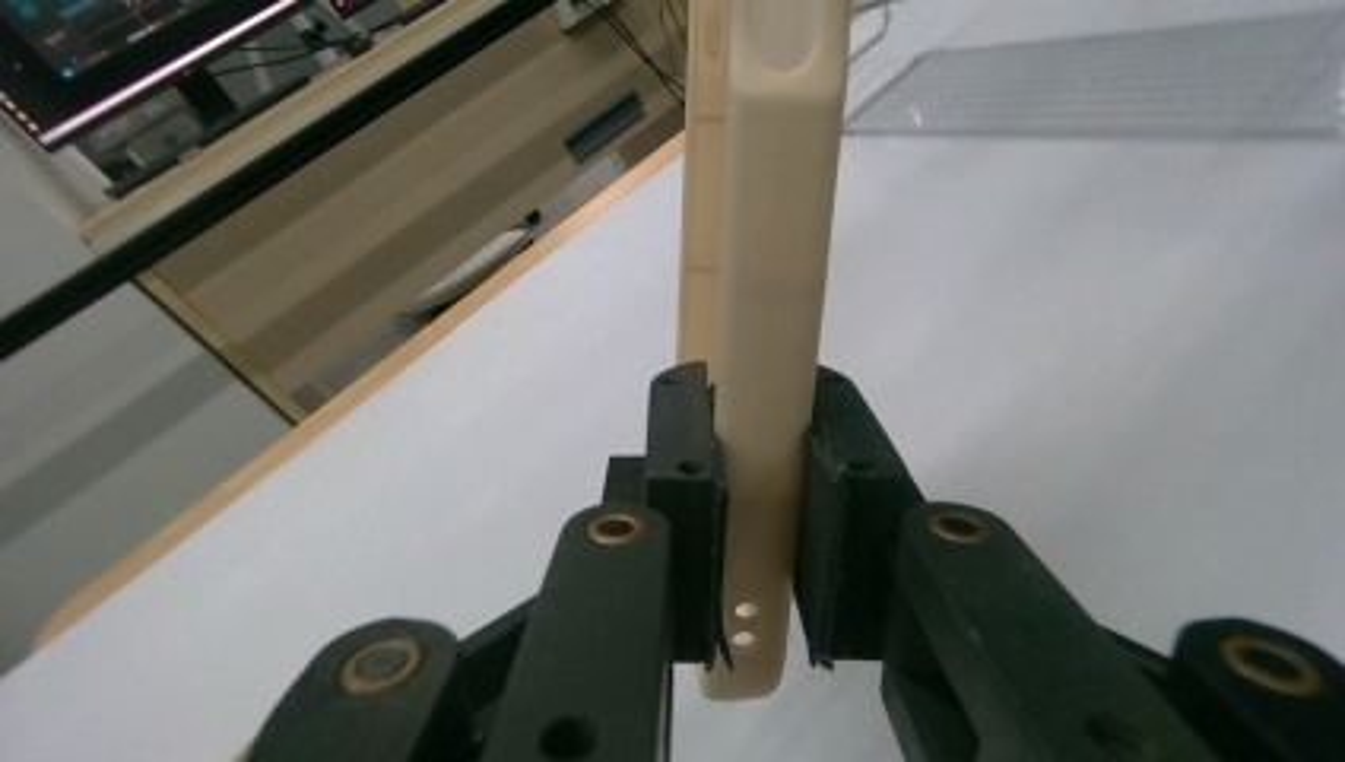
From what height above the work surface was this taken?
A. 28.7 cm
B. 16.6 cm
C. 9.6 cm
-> B. 16.6 cm
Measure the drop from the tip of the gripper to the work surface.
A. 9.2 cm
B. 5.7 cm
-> A. 9.2 cm
